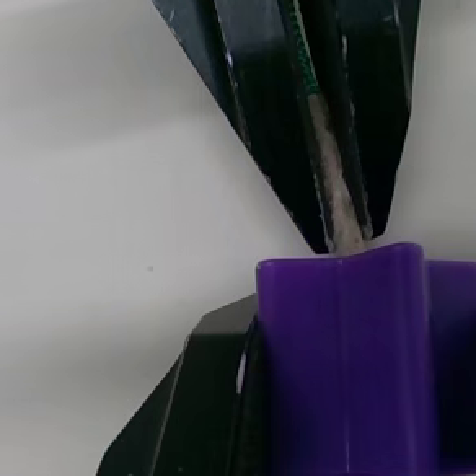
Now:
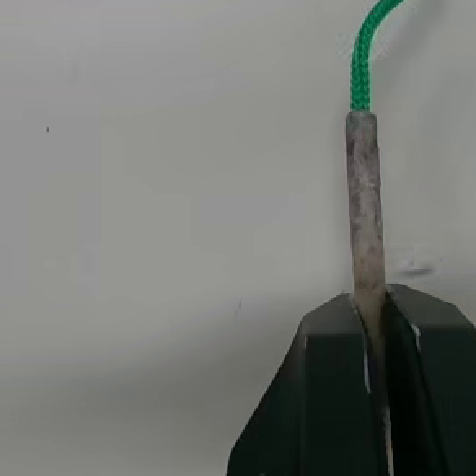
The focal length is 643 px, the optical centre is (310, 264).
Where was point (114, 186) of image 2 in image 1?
[24, 292]
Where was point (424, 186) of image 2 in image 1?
hidden
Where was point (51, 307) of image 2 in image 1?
out of view
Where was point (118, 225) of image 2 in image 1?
[28, 338]
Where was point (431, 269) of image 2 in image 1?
hidden
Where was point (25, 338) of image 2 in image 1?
out of view
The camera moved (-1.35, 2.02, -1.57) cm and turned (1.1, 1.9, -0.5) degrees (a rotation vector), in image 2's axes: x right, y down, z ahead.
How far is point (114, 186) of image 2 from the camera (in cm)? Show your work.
Same point in image 1: (24, 292)
Lens distortion: small
Without the rotation = (24, 292) rotated by (-1.1, -1.9, 0.5) degrees = (-3, 302)
Shift in x = -3 - 114 = -117 px
Pixels from centre = -3 - 310 = -313 px
Depth = (focal length * move right - pixels from centre * move ahead) / shift = (643 * (-1.35) - (-313) * (-1.57)) / (-117) = (-868.05 - 491.41) / (-117) = -1359.46 / (-117) = 11.6 cm
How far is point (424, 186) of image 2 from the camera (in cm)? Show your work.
Same point in image 1: hidden, so can't triangulate
Depth by eye ≈ 11.2 cm
